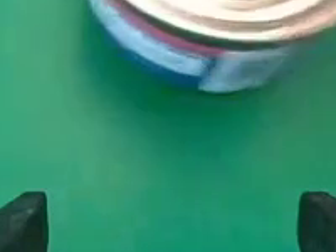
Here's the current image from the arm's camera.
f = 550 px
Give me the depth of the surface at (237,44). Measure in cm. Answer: Roughly 13.4 centimetres
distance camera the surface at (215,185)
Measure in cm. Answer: Roughly 16.5 centimetres
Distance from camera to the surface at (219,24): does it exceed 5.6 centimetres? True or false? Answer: True
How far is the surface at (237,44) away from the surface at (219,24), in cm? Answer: Roughly 0.7 centimetres
